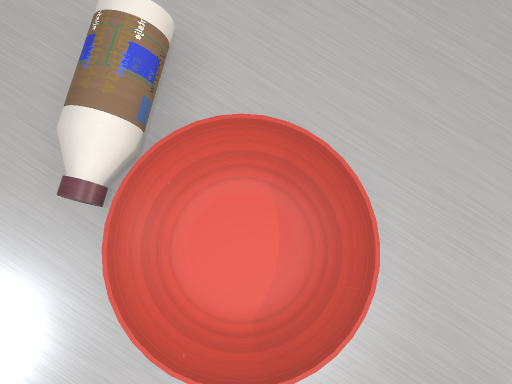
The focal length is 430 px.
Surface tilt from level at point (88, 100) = 7 degrees
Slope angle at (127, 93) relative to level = 39 degrees
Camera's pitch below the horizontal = 80 degrees
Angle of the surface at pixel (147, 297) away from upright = 49 degrees
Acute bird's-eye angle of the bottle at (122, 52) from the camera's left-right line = 77 degrees
